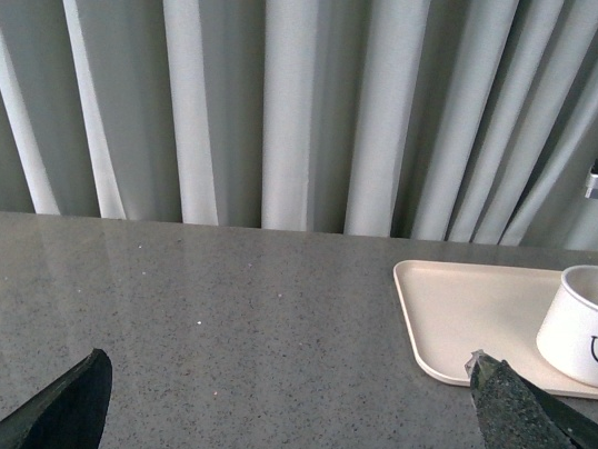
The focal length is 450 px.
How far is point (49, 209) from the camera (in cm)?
74.6
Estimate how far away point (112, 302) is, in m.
0.536
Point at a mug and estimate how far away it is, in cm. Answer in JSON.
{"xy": [576, 327], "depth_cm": 39.3}
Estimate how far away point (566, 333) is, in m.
0.403
